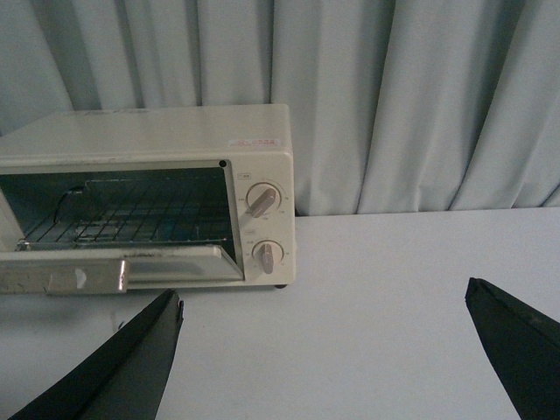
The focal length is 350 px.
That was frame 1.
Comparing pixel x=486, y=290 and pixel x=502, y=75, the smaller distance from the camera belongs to pixel x=486, y=290.
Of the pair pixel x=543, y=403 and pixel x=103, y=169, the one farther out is pixel x=103, y=169.
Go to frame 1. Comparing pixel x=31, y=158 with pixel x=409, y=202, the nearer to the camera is pixel x=31, y=158.
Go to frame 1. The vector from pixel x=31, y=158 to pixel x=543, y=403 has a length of 42.7 cm.
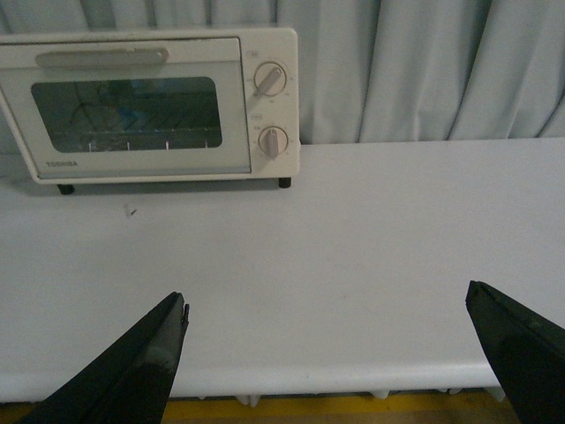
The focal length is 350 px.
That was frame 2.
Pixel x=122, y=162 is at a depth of 48.1 cm.
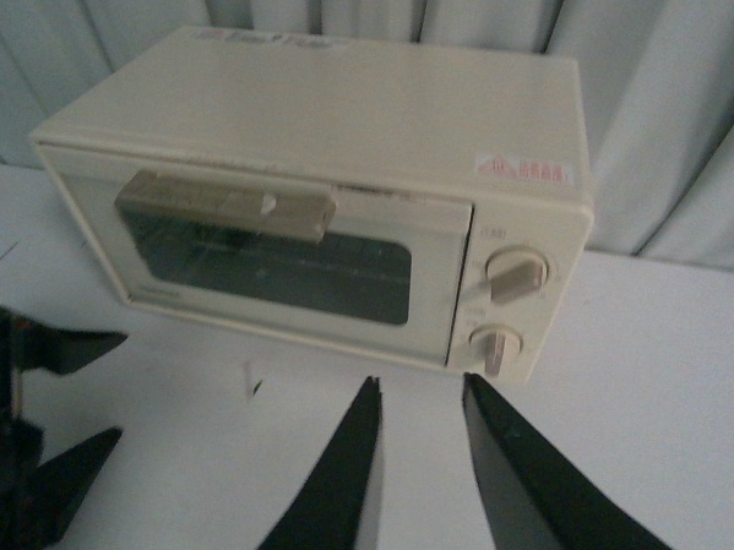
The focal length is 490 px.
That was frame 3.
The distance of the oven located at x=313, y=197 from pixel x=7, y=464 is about 22.9 cm.
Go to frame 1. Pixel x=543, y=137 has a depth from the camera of 54.3 cm.
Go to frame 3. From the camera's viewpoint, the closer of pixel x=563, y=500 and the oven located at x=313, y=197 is pixel x=563, y=500.
